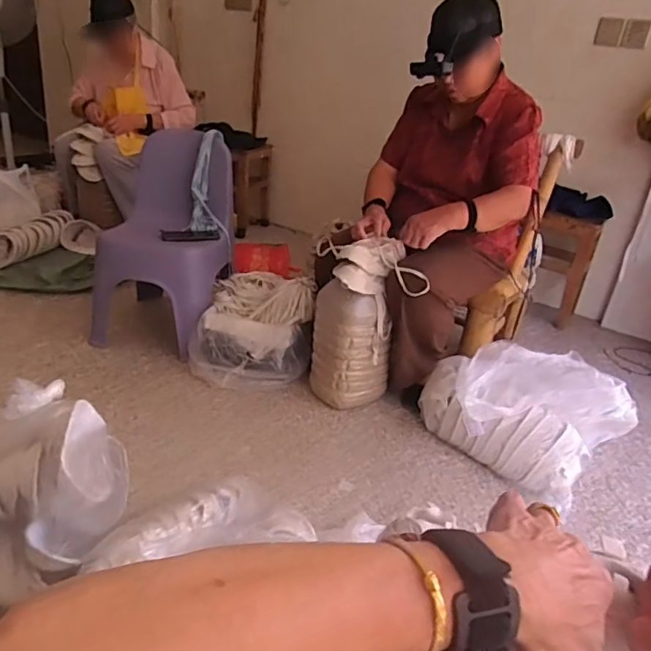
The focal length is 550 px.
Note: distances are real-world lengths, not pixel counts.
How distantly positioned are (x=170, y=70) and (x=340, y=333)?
1546 millimetres

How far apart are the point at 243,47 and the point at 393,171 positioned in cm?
144.0

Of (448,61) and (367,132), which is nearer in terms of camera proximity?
(448,61)

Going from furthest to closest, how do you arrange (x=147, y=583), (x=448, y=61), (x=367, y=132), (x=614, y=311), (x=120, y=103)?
(x=367, y=132) → (x=120, y=103) → (x=614, y=311) → (x=448, y=61) → (x=147, y=583)

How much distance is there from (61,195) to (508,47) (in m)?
1.92

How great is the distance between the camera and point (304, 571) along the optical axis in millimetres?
229

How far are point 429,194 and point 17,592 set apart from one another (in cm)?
117.6

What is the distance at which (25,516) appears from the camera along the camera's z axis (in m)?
0.78

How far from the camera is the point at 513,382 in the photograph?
1.27 metres

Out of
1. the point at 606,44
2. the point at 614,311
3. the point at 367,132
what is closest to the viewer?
the point at 606,44

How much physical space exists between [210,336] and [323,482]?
504 millimetres

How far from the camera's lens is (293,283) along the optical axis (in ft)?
4.92

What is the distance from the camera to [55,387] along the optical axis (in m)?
0.90

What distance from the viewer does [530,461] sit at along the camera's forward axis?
1.21 m

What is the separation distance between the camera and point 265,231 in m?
2.74

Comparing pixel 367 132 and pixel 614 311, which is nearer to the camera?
pixel 614 311

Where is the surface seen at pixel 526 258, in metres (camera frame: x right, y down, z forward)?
(0.576, -0.192, 1.573)

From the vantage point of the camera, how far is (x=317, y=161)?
262.3cm

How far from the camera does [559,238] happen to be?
6.242ft

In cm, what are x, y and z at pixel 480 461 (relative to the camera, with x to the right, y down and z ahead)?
(36.2, 31.6, 127.6)

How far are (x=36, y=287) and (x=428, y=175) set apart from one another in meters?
1.32

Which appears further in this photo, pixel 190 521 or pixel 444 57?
pixel 444 57

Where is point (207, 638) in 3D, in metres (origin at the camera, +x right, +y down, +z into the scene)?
(-0.042, 0.111, 0.195)
